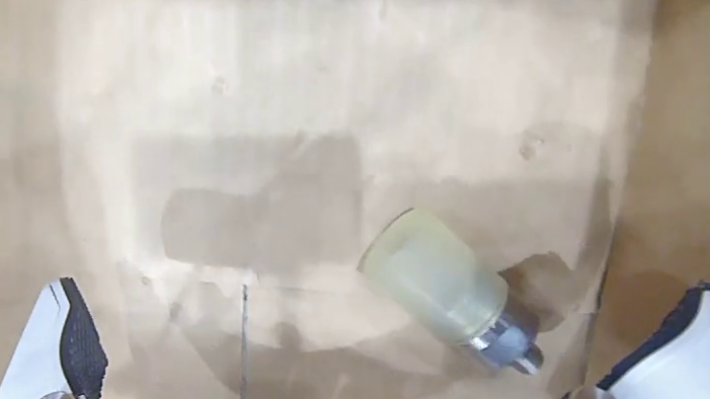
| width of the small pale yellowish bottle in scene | 26mm |
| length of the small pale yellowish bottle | 62mm |
